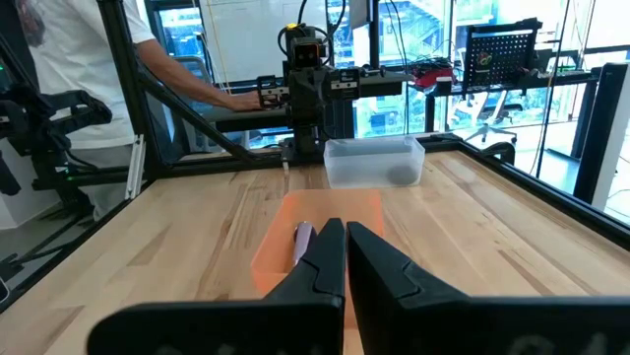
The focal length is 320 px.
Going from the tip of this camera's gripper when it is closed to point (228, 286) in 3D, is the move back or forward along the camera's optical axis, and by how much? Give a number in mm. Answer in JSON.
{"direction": "forward", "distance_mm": 263}

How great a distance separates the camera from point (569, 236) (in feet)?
1.340

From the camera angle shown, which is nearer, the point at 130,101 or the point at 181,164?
the point at 130,101

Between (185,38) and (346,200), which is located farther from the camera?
(185,38)

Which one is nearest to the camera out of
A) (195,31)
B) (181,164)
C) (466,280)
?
(466,280)

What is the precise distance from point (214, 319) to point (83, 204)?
340.4 centimetres

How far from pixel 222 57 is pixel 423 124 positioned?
2.036 meters

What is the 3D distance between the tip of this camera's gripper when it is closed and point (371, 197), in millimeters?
324

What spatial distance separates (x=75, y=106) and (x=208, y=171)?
1.233ft

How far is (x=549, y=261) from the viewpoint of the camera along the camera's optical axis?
365 mm

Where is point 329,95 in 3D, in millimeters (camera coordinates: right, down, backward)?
(15, -153, -598)

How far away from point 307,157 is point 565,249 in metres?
0.511

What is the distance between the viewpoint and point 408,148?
26.28 inches

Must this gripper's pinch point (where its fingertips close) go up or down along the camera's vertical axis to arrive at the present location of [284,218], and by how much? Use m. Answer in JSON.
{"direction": "down", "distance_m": 0.037}

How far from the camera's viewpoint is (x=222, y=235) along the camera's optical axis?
483mm

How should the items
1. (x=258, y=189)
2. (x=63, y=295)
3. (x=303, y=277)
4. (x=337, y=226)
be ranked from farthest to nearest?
(x=258, y=189), (x=63, y=295), (x=337, y=226), (x=303, y=277)

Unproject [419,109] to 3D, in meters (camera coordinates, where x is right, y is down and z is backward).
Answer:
(0.875, -0.594, -2.828)

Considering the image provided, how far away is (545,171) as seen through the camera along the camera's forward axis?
8.904 feet

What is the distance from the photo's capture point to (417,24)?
3.397 meters

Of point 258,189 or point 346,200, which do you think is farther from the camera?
point 258,189

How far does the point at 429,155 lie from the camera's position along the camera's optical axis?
75.4cm

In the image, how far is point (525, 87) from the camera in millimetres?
2192

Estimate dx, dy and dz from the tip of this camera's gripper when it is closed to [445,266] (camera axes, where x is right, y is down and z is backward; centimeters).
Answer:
(13.5, 8.7, -26.3)

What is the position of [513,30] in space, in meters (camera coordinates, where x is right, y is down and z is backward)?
(1.268, -0.969, -2.083)

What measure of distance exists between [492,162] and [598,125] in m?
1.678

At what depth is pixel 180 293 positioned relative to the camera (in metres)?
0.366
